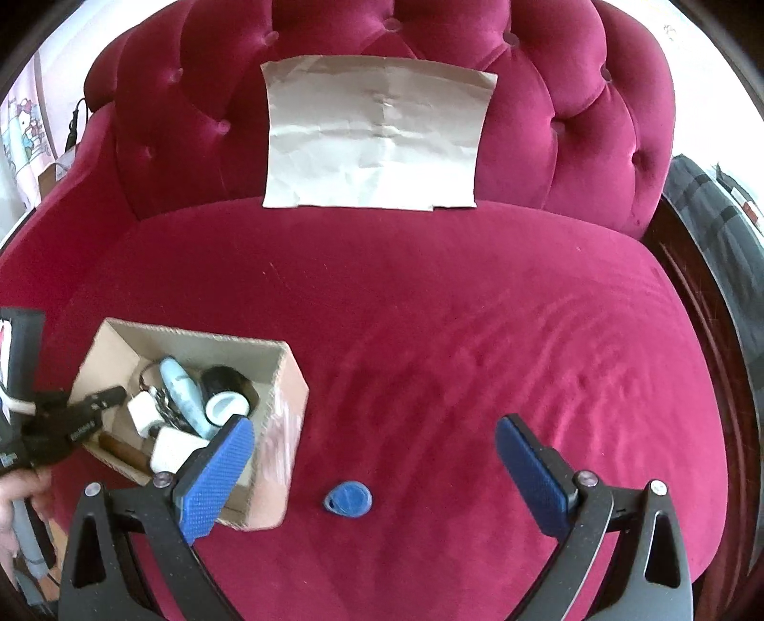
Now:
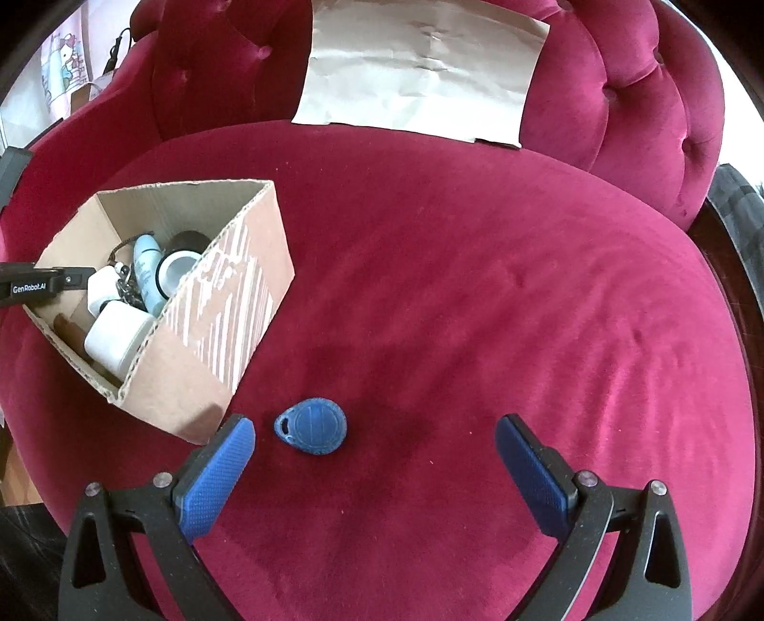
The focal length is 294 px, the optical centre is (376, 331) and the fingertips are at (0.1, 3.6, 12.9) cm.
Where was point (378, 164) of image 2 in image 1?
[352, 258]
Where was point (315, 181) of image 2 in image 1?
[302, 286]
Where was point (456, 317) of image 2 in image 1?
[434, 405]
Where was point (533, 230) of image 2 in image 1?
[491, 307]
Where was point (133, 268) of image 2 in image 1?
[168, 393]
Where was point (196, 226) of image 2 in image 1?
[222, 361]
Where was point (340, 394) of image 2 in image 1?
[362, 474]
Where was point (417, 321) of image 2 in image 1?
[405, 414]
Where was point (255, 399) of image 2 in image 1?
[305, 487]
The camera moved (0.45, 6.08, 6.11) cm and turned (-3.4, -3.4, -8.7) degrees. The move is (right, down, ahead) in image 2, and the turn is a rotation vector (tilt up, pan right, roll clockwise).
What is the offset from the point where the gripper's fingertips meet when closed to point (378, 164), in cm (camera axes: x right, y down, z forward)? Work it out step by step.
Same point in image 1: (352, 258)
Lens distortion: too large to triangulate
Estimated depth ≈ 24.9 cm
Right of the camera ≈ 0.1 cm
Down from the camera ≈ -16.0 cm
Offset = (right, down, depth) − fingertips = (0.1, -16.0, 24.9) − (0.1, 3.6, 12.9) = (0.0, -19.6, 12.0) cm
Between the fingers? no
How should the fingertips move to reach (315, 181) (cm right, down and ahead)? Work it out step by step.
Same point in image 1: (302, 286)
Lens distortion: too large to triangulate
Estimated depth ≈ 23.4 cm
Right of the camera ≈ -5.5 cm
Down from the camera ≈ -13.4 cm
Offset = (right, down, depth) − fingertips = (-5.5, -13.4, 23.4) − (0.1, 3.6, 12.9) = (-5.6, -17.0, 10.5) cm
Between the fingers? no
